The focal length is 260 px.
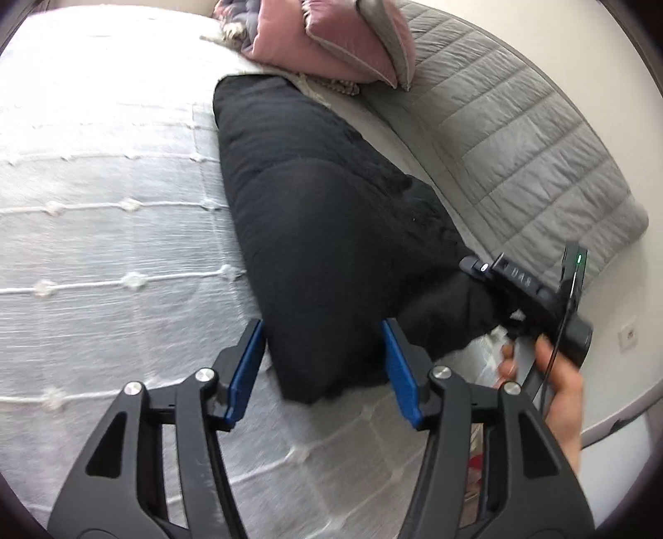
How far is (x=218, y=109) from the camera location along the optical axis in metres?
0.261

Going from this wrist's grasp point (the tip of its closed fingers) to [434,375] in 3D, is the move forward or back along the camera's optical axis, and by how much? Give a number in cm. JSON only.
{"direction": "back", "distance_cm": 5.5}

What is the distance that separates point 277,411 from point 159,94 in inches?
16.97

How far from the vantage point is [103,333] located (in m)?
0.112

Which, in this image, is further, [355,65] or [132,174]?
[355,65]

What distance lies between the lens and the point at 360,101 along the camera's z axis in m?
0.830

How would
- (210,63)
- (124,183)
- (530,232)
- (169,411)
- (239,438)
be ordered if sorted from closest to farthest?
(169,411)
(239,438)
(124,183)
(210,63)
(530,232)

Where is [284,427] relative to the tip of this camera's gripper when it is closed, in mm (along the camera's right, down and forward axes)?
(-23, 71, 12)

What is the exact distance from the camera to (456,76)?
622 millimetres

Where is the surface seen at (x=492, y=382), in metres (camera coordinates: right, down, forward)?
(0.318, 0.217, 0.359)

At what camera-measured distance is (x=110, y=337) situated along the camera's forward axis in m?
0.113

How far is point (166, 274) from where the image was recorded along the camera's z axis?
159mm

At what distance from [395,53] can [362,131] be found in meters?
0.337

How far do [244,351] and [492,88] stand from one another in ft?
3.211

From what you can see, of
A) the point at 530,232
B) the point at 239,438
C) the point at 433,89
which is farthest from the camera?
the point at 433,89

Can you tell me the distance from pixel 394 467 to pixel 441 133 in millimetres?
862

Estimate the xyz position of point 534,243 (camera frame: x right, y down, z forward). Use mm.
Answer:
(603, -59, 534)

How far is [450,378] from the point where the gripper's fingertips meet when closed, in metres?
0.073

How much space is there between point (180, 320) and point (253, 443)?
92 millimetres

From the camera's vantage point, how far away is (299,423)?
14.9 centimetres

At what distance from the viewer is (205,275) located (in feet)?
0.582

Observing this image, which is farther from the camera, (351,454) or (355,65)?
(355,65)

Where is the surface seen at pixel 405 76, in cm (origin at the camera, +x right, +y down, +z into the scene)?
(29.3, -64.4, 66.7)

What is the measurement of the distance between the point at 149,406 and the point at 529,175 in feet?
2.851

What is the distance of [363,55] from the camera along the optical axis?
57.0 centimetres

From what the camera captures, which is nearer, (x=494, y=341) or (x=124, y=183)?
(x=124, y=183)

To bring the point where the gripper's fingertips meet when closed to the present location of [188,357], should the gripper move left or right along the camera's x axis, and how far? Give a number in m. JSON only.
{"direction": "left", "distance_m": 0.081}
